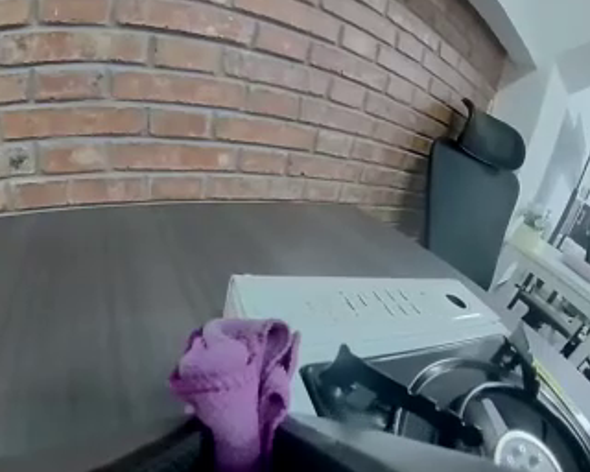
<question>How far is the purple cloth at pixel (240, 362) to the spot at pixel (159, 338)?</question>
<answer>175 mm</answer>
<question>Which one is closer to the lens, the purple cloth at pixel (240, 362) or the spot at pixel (152, 305), in this image?</question>
<answer>the purple cloth at pixel (240, 362)</answer>
<question>distance from camera to the spot at pixel (177, 408)?</question>
<answer>168 mm</answer>
<question>By what amount is the spot at pixel (294, 260) deeper than the spot at pixel (159, 338)?</question>
<answer>198 mm</answer>
<question>Pick the farther one: the spot at pixel (21, 257) or the spot at pixel (56, 124).</question>
<answer>the spot at pixel (56, 124)</answer>
<question>Tell me how far into the scene the spot at pixel (100, 463) sits, measured from the camera.</question>
<answer>46 mm</answer>
